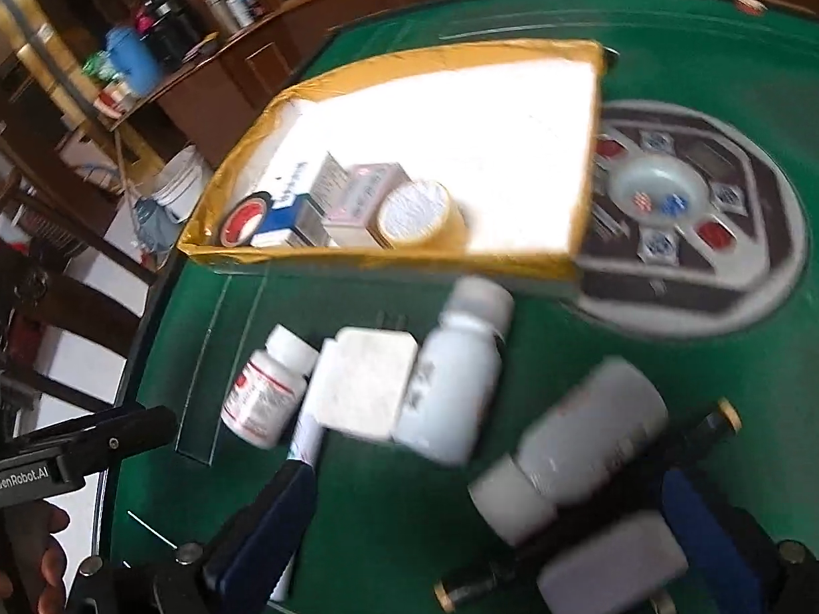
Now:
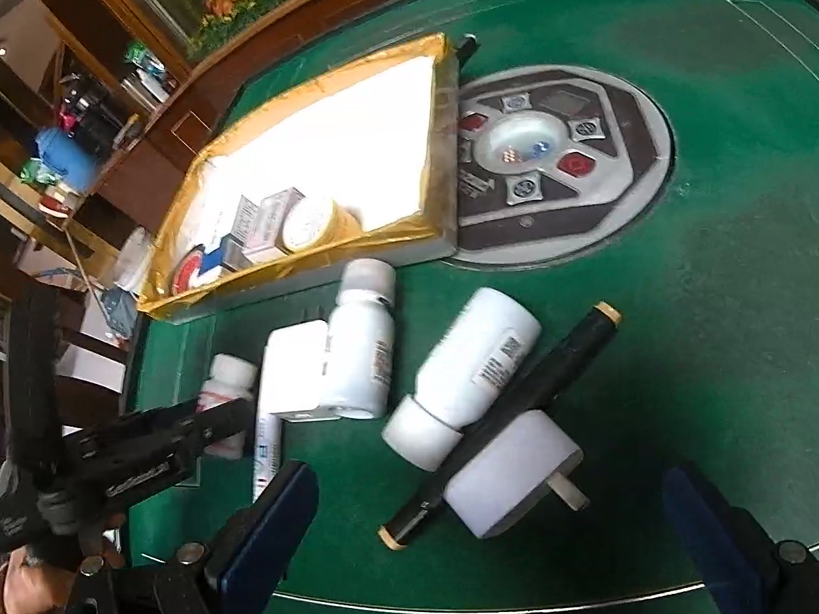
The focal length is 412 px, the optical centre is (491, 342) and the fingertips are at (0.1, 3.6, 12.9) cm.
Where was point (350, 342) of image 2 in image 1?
[453, 377]
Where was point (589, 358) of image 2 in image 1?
[698, 459]
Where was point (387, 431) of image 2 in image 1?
[474, 488]
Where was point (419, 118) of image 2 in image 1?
[572, 133]
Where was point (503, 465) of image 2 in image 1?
[605, 562]
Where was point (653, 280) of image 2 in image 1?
[769, 388]
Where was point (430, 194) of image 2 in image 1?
[579, 231]
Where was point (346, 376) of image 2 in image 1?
[442, 417]
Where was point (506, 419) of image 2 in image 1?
[616, 512]
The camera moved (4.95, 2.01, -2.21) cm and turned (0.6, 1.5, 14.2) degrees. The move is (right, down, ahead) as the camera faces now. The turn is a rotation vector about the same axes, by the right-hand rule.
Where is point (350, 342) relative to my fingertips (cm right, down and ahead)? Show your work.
In image 1: (453, 377)
Lens distortion: small
Corrected for the turn = (453, 377) rotated by (-0.6, -1.5, -14.2) degrees = (452, 391)
Disparity in x = 452 - 350 = 102 px
Pixels from centre = 452 - 491 = -39 px
Depth = (focal length * move right - pixels from centre * move ahead) / disparity = (412 * 4.95 - (-39) * (-2.21)) / 102 = (2039.4 - 86.19) / 102 = 1953.21 / 102 = 19.1 cm
Right of the camera ≈ -6.8 cm
Down from the camera ≈ 0.0 cm
Offset = (right, down, depth) - fingertips = (-6.8, 0.0, 19.1) - (0.1, 3.6, 12.9) = (-6.9, -3.6, 6.2) cm
Between the fingers? no
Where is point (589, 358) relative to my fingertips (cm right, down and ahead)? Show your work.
In image 1: (698, 459)
Lens distortion: too large to triangulate
Depth ≈ 17.6 cm
Right of the camera = (x - centre x) * depth / focal length = (589 - 491) * 17.6 / 412 = 4.2 cm
Down from the camera = (y - centre y) * depth / focal length = (358 - 342) * 17.6 / 412 = 0.7 cm
Offset = (right, down, depth) - fingertips = (4.2, 0.7, 17.6) - (0.1, 3.6, 12.9) = (4.1, -2.9, 4.7) cm
Between the fingers? no
